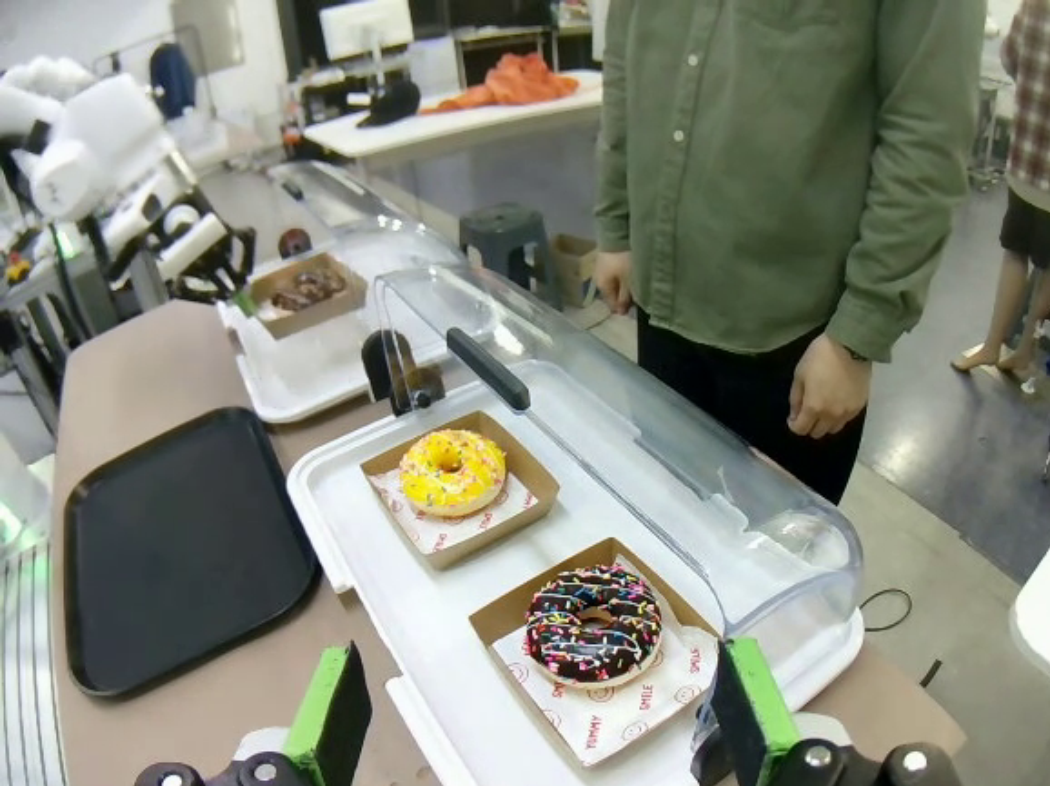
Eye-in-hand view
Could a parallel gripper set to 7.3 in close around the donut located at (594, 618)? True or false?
True
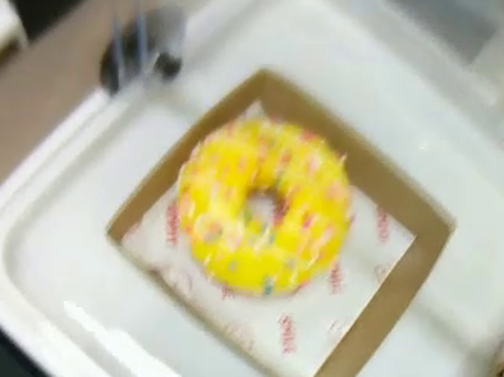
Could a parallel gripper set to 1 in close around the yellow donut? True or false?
False
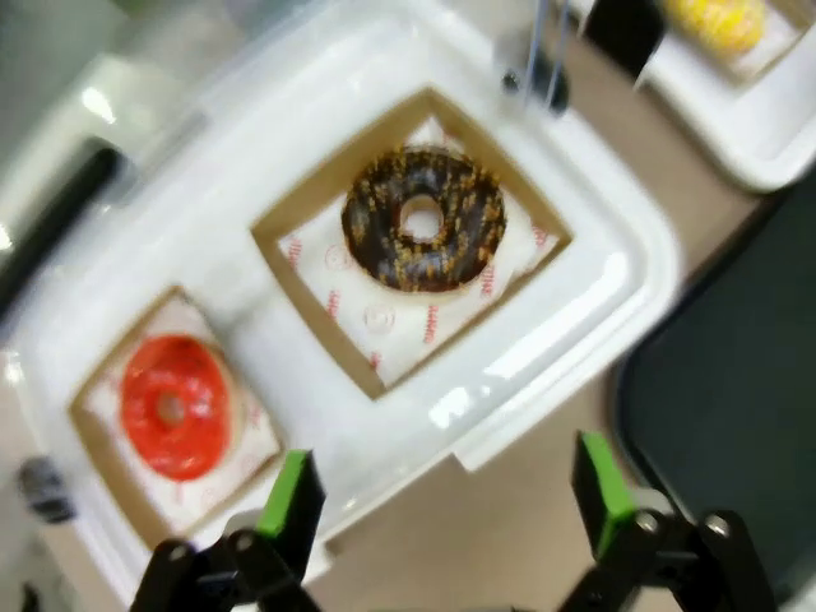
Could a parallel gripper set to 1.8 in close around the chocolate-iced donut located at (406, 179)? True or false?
False
